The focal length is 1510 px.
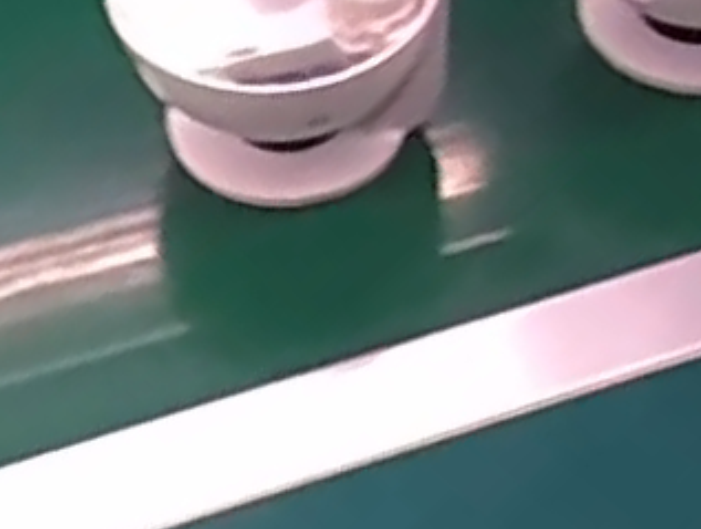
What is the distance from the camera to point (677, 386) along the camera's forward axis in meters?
0.522

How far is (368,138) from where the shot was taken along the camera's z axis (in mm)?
598

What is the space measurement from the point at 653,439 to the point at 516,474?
4.9cm

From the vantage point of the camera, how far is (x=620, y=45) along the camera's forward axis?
2.014ft

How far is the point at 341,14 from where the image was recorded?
1.738ft

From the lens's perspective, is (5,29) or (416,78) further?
(5,29)

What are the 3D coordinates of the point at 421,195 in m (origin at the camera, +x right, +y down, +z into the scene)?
(0.030, -0.029, 0.636)

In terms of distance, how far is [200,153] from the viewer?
1.894 ft

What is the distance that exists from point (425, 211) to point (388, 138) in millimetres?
58

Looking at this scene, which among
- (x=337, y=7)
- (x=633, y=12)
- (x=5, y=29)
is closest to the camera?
(x=337, y=7)

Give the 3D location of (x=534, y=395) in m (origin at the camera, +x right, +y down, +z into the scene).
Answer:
(0.066, 0.047, 0.552)

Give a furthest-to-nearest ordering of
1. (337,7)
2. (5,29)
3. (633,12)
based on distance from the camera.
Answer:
1. (5,29)
2. (633,12)
3. (337,7)

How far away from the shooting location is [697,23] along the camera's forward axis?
591 millimetres

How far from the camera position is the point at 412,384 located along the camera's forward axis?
548 mm

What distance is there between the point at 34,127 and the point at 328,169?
0.312 m

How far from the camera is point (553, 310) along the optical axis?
0.546 meters

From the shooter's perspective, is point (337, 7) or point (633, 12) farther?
point (633, 12)

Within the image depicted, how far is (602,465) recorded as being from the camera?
0.492 metres

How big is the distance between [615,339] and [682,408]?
0.048 meters

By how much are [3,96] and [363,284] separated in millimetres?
272

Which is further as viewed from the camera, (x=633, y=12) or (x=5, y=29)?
(x=5, y=29)

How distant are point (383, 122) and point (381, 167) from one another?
0.017 metres

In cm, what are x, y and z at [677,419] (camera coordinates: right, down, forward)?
(10.9, 5.1, 50.8)
